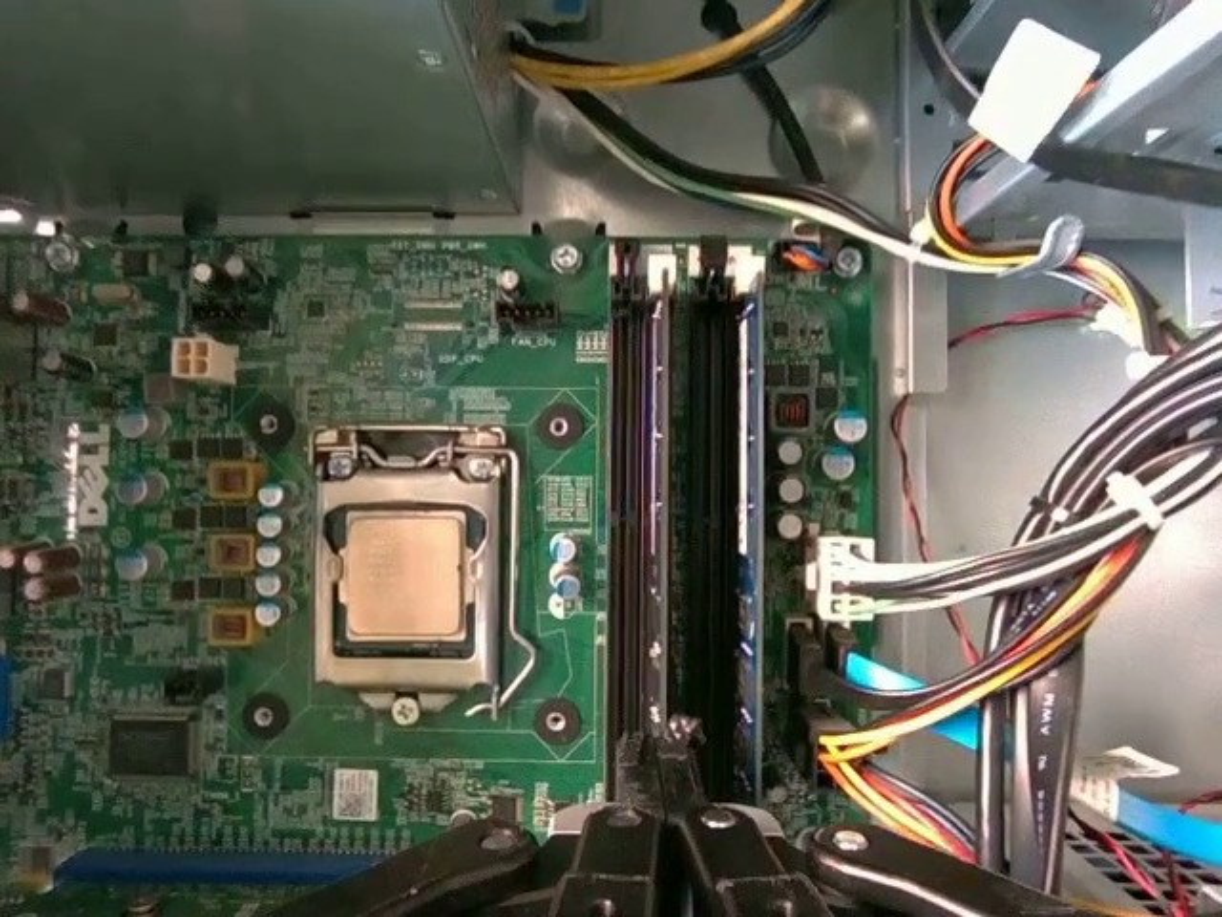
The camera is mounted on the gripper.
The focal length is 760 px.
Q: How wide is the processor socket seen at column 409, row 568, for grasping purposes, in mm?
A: 50 millimeters
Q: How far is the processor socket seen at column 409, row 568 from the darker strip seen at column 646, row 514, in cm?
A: 6.1 centimeters
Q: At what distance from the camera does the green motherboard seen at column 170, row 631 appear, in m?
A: 0.195 meters
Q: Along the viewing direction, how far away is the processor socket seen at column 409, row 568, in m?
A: 0.189 meters
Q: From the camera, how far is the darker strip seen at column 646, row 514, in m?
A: 0.185 meters
